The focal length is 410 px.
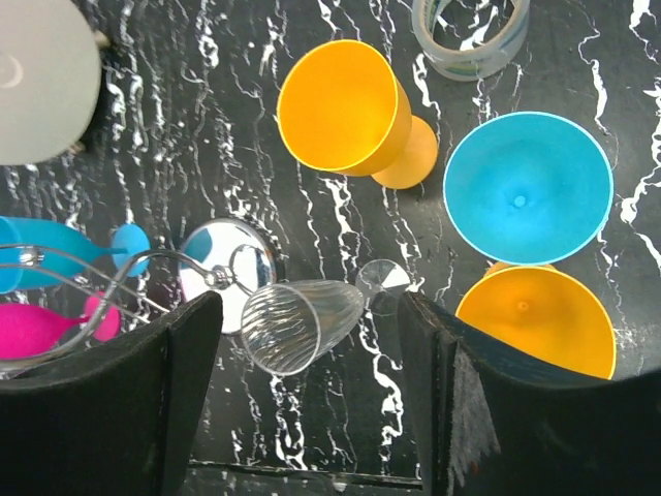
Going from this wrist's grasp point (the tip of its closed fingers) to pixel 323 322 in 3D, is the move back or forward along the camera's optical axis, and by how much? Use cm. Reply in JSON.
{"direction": "forward", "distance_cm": 8.3}

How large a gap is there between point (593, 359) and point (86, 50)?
63.9cm

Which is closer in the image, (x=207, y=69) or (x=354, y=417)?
(x=354, y=417)

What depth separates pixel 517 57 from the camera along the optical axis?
1.178 feet

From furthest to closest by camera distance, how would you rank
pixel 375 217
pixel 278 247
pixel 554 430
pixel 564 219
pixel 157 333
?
pixel 278 247 > pixel 375 217 > pixel 564 219 > pixel 157 333 > pixel 554 430

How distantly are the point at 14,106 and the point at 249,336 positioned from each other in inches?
18.18

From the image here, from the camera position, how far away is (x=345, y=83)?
0.966ft

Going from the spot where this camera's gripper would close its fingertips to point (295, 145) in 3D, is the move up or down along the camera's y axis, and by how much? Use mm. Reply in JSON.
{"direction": "up", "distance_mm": 90}

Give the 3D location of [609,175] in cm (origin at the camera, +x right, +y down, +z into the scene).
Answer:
(13.8, -3.8, 19.9)

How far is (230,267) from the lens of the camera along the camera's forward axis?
1.555 feet

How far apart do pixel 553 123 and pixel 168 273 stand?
0.48 meters

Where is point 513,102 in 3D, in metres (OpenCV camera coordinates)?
(0.164, -0.134, 0.363)

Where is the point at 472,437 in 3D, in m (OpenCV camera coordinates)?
(0.027, 0.035, 0.076)

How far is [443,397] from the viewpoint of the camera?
0.09 metres

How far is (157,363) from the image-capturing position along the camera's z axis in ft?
0.29

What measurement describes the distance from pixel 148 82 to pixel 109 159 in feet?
0.41

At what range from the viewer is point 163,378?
9.1 centimetres

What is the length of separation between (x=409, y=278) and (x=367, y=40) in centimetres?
24.7

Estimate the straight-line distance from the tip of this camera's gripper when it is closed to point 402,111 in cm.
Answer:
15.6

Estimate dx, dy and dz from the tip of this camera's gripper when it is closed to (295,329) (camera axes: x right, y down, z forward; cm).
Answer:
(-1.4, 3.2, 10.6)

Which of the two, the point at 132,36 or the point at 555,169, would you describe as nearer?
the point at 555,169

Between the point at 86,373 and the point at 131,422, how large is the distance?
0.01 m

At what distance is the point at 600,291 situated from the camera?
344mm

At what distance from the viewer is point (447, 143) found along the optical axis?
15.28 inches

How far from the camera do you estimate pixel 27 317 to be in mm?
484

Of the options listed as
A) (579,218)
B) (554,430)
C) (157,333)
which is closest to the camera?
(554,430)

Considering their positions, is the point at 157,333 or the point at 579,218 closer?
the point at 157,333
